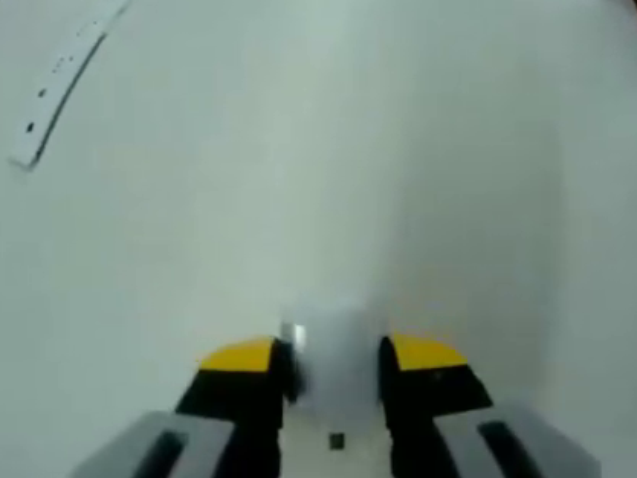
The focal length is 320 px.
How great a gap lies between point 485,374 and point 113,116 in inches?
10.67

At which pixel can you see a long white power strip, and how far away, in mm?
(83, 55), 191 mm

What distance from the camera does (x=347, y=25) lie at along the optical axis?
0.573ft

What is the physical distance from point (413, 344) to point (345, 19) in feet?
0.641

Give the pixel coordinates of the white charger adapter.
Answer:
(333, 377)

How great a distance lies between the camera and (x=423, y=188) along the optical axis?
6.07 inches

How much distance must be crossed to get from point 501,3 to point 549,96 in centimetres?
9.4

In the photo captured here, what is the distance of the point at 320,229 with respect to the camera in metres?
0.154

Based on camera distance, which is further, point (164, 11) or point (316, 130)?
point (164, 11)

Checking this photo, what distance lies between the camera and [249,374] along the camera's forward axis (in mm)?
93

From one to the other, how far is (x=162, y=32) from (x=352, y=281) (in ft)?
0.728

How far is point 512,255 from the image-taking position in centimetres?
14.5

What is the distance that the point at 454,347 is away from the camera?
0.141m

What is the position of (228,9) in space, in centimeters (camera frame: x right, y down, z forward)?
(-6.8, -16.4, 18.5)

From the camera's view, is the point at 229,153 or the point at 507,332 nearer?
the point at 507,332

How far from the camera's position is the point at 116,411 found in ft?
0.472

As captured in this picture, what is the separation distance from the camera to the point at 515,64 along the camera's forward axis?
0.163 m

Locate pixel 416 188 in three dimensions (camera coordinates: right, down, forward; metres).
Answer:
(0.049, -0.024, 0.154)

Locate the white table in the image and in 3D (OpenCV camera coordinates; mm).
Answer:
(336, 116), at (10, -65, 164)

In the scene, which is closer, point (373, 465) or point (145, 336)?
point (373, 465)
